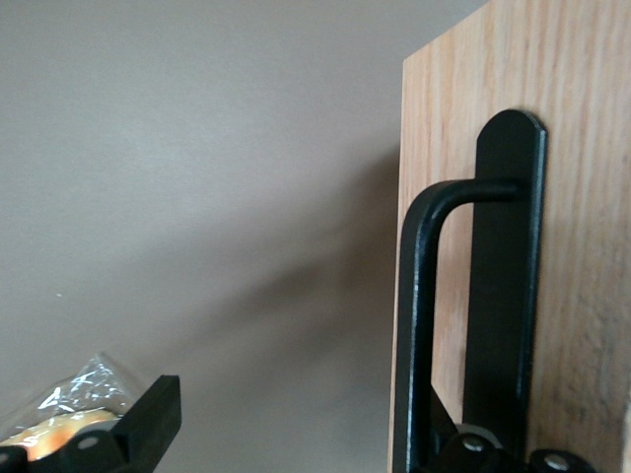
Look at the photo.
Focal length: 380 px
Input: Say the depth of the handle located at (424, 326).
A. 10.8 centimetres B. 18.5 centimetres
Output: A
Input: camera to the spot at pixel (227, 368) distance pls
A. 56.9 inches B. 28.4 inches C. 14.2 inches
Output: C
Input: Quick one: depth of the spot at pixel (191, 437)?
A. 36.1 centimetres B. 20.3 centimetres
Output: A
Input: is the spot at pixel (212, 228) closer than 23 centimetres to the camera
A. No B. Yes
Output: A
